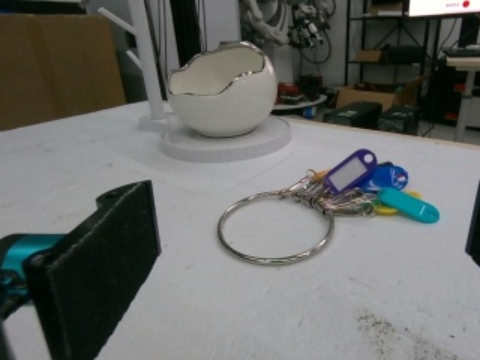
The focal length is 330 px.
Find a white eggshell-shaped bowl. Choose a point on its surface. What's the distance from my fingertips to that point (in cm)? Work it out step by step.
Where the fingertips would meet: at (302, 198), depth ≈ 11.2 cm
White eggshell-shaped bowl: at (239, 108), depth ≈ 36.3 cm
Ahead = object depth - fingertip depth = 36.3 - 11.2 = 25.1 cm
Right of the fingertips ≈ -5.1 cm
Down from the fingertips ≈ -8.5 cm
Straight-line distance = √(ahead² + right² + down²) = √(25.1² + (-5.1)² + (-8.5)²) = 27.0 cm
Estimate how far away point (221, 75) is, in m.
0.436
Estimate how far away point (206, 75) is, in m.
0.435
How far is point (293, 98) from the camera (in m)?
3.286
